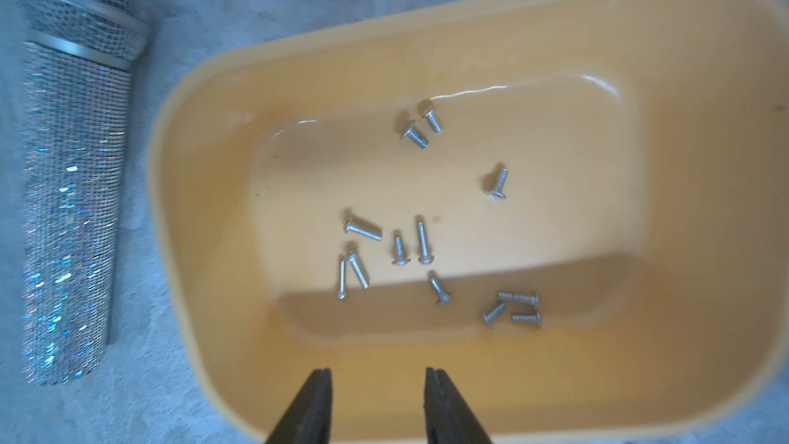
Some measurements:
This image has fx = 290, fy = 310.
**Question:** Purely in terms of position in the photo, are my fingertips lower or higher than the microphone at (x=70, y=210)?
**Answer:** Lower.

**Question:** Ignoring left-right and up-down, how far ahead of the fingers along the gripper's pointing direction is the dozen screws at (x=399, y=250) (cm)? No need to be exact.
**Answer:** Approx. 8 centimeters.

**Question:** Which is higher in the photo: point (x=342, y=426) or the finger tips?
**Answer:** The finger tips.

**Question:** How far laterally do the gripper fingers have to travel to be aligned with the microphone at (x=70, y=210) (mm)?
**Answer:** 167 millimeters to the left.

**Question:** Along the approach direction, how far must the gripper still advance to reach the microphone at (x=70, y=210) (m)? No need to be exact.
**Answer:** Approx. 0.08 meters.

